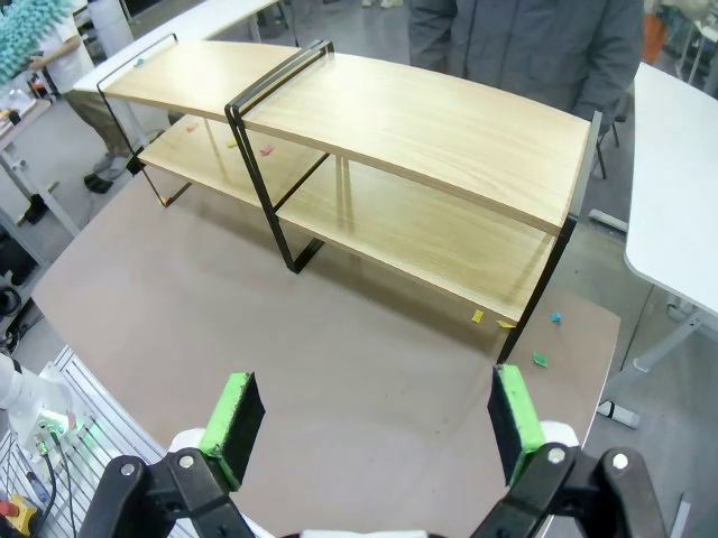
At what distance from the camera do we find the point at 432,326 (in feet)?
2.177

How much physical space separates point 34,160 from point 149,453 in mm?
3709

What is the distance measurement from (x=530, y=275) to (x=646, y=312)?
134.7cm

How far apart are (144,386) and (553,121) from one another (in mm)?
765

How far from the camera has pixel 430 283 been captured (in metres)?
0.524

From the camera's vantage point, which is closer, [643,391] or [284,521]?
[284,521]

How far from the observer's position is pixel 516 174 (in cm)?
37.6

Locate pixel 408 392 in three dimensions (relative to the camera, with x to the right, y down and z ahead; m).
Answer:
(0.076, 0.180, 0.605)

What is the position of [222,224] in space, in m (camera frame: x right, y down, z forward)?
(-0.296, -0.112, 0.837)

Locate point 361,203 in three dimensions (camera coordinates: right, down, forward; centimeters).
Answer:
(0.3, -11.2, 61.5)

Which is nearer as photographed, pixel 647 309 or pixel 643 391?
pixel 643 391

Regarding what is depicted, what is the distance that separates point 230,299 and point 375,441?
14.56 inches

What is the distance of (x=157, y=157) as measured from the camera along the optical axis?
29.32 inches

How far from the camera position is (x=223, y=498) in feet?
0.266

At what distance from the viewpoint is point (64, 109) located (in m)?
3.369

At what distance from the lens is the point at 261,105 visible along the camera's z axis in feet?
1.572

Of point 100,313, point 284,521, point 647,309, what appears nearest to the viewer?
point 284,521

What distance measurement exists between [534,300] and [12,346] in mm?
2616

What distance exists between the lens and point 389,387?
61.2 cm

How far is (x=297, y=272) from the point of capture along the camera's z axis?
746mm

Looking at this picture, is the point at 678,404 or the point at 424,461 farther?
the point at 678,404

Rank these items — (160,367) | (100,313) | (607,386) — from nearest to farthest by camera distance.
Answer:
(160,367), (100,313), (607,386)

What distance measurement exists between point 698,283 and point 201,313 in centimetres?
101.2
